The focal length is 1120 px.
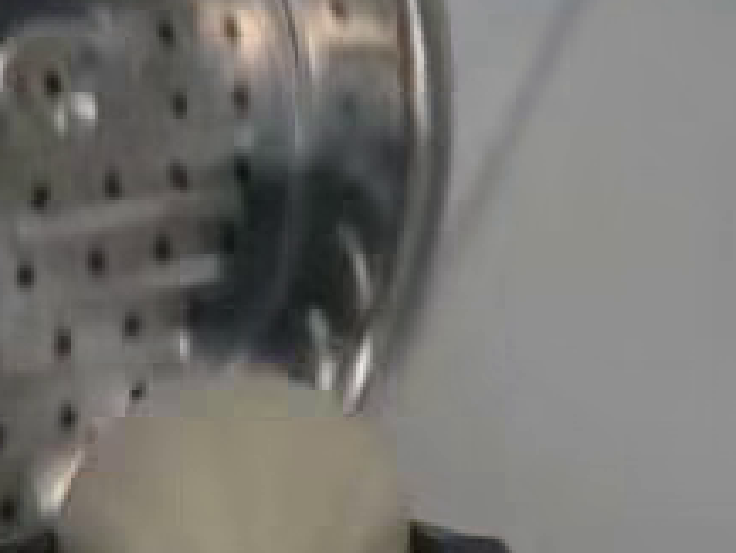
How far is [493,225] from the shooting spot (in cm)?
63.7

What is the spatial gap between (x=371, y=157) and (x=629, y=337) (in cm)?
22.2

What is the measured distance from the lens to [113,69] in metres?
0.353

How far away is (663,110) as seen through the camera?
60.5 cm

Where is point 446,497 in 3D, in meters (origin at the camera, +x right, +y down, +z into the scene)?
(0.036, 0.108, 0.555)

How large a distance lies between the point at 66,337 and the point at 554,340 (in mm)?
284

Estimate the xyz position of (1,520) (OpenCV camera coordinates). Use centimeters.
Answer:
(-11.1, 7.4, 32.5)

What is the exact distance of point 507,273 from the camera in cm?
61.0

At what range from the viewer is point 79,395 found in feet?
1.117

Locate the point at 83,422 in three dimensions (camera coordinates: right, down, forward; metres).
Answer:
(-0.089, 0.046, 0.340)

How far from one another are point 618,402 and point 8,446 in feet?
0.940

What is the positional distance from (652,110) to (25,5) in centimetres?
37.0

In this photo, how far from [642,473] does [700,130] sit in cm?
18.3

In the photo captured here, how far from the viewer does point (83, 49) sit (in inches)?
13.64

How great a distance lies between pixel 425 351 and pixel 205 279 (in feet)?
0.860

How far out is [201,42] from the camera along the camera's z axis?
37.0 cm

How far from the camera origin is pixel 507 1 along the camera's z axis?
25.94 inches

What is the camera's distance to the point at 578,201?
60.4 cm
